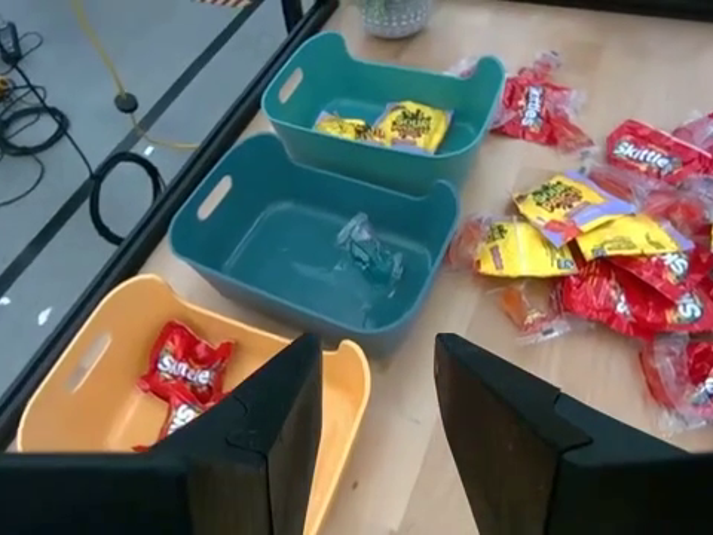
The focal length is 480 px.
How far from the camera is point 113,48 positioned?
222.3 cm

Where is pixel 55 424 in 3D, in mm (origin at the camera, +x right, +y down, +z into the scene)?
(-203, 105, 314)

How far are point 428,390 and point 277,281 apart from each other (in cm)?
16.0

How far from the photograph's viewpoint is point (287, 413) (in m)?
0.069

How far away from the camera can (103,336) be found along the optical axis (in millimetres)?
342

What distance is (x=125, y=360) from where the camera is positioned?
0.360 m

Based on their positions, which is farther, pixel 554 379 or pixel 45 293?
pixel 45 293

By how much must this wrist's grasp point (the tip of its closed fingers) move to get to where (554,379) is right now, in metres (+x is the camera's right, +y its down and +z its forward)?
(0.139, 0.063, 0.247)

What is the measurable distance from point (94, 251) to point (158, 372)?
1.398 metres

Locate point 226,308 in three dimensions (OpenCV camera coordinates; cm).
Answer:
(-11.4, 3.6, 41.7)

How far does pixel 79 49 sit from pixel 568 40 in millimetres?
2421

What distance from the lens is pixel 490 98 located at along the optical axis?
451 mm

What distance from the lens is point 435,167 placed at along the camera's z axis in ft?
1.287

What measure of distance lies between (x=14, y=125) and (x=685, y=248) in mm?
2398

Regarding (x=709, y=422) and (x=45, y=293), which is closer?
(x=709, y=422)

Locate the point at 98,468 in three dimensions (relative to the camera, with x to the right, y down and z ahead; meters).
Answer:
(-0.019, 0.014, 0.034)

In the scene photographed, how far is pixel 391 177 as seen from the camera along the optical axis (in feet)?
1.361

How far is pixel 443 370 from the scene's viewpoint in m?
0.099

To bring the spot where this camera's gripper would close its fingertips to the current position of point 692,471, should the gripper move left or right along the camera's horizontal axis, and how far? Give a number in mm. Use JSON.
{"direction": "right", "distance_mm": 20}

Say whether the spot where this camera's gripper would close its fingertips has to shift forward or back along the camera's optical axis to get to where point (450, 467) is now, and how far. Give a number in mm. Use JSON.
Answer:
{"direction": "forward", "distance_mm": 221}

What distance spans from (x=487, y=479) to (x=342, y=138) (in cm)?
35.8

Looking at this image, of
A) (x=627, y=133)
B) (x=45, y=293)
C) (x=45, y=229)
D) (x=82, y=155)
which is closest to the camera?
(x=627, y=133)

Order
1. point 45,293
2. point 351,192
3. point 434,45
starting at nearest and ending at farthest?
point 351,192 < point 434,45 < point 45,293

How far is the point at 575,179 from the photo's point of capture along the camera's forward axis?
45.3 cm

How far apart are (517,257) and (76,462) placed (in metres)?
0.394

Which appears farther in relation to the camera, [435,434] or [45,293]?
[45,293]

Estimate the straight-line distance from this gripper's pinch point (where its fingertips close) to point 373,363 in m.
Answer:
0.273
